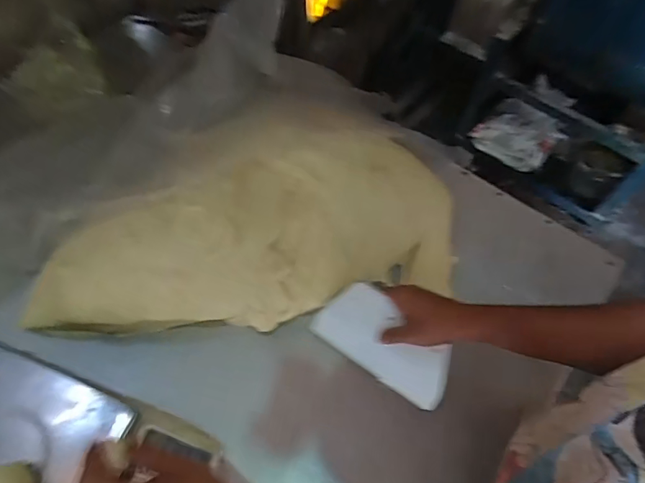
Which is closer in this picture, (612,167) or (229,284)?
(229,284)

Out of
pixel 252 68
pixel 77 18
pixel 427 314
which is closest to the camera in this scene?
pixel 427 314

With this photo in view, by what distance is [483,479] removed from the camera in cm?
53.2

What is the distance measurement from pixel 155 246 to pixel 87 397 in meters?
0.211

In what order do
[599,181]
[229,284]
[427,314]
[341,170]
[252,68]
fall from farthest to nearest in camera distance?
[599,181] > [252,68] > [341,170] > [229,284] > [427,314]

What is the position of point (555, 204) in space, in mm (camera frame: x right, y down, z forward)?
(968, -151, 1819)

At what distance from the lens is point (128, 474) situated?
0.379 metres

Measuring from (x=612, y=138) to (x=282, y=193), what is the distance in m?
1.476

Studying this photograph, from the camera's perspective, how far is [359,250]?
2.100 feet

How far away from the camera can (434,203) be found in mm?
701

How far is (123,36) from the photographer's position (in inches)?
44.81

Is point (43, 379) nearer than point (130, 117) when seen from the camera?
Yes

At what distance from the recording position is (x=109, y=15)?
1153 mm

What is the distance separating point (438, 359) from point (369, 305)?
0.110 metres

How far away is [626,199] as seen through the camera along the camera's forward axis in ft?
5.682

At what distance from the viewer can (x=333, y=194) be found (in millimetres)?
649

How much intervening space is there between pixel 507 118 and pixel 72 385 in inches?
72.37

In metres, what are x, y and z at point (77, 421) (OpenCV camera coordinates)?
(-0.301, 0.221, 0.509)

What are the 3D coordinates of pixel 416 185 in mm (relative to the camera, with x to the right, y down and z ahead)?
(155, -91, 713)

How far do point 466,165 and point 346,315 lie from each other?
45.6 centimetres

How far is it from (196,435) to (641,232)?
1.923m

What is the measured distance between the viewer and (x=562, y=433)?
39.3 cm
